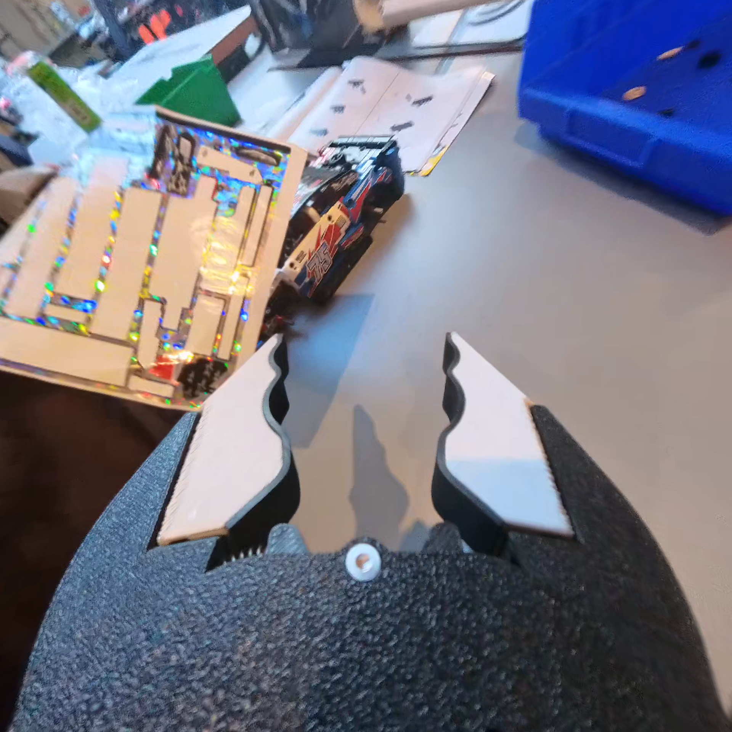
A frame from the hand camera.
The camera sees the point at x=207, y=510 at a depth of 6.3 centimetres.
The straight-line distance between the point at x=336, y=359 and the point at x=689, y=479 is 24.4 centimetres.
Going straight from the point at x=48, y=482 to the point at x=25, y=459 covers 2.5 centimetres.
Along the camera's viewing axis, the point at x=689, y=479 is 16.2 centimetres out.
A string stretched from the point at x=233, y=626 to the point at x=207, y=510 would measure 2.5 centimetres.
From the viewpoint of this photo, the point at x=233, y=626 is 4.4 centimetres away.
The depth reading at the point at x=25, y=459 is 24.6 centimetres.
